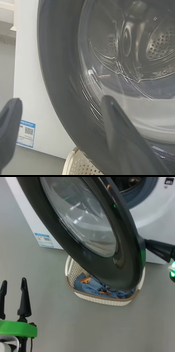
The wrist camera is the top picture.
Find the real distance, not the image one, between the basket located at 80,172 and the blue label located at 27,133. Use inches. Use a full sentence.
=> In the real scene, the basket located at 80,172 and the blue label located at 27,133 are separated by 7.3 inches, point to point.
Estimate depth: the basket located at 80,172. Use inches. Use a full sentence.
=> The basket located at 80,172 lies at roughly 22.9 inches from the camera.
Which is the closer of the two, the point at 43,100 or the blue label located at 27,133? Use a full sentence.
=> Of the blue label located at 27,133 and the point at 43,100, the one nearer the lens is the point at 43,100.
what's the real distance the point at 155,6 to the point at 49,35
Use inches. Use a full sentence.
=> The point at 155,6 and the point at 49,35 are 8.7 inches apart.
What is the range offset of the point at 118,69 behind the point at 49,35? Use inches. Use a full sentence.
=> Depth-wise, the point at 118,69 exceeds the point at 49,35 by 3.5 inches.
